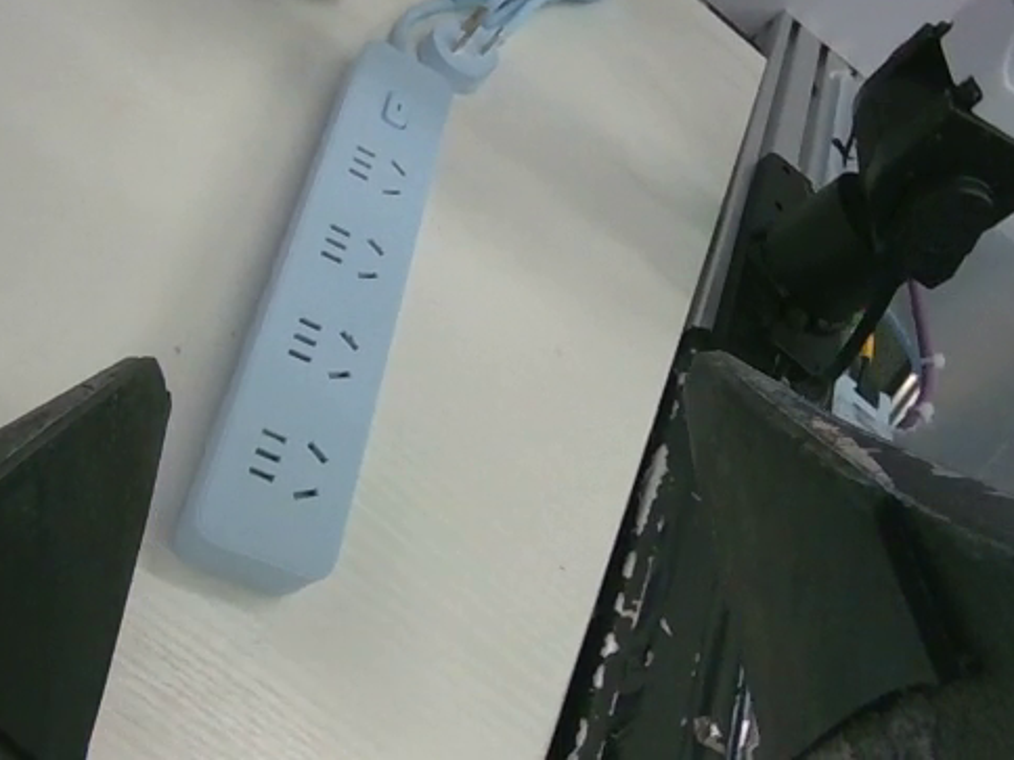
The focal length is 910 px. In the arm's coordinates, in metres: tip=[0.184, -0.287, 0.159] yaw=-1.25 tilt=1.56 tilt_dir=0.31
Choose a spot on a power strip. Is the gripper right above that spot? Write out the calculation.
Power strip: pixel (265, 513)
Spot straight below the gripper: (193, 624)
Offset right in the image ~ 0.009 m
Offset up in the image ~ 0.023 m
Image right, in the arm's axes = (cos(yaw), sin(yaw)) = (cos(-1.25), sin(-1.25)) = (0.315, -0.949)
Image up, in the arm's axes = (-sin(yaw), cos(yaw)) = (0.949, 0.315)
Move = offset right * image right + offset up * image up = 0.009 * (0.315, -0.949) + 0.023 * (0.949, 0.315) = (0.025, -0.001) m
Goal = tip + move = (0.184, -0.287) + (0.025, -0.001) = (0.209, -0.288) m
Distance to move = sqrt(0.025**2 + (-0.001)**2) = 0.025 m
Lined up (within 0.02 m)? 0.025 >= 0.02, so no
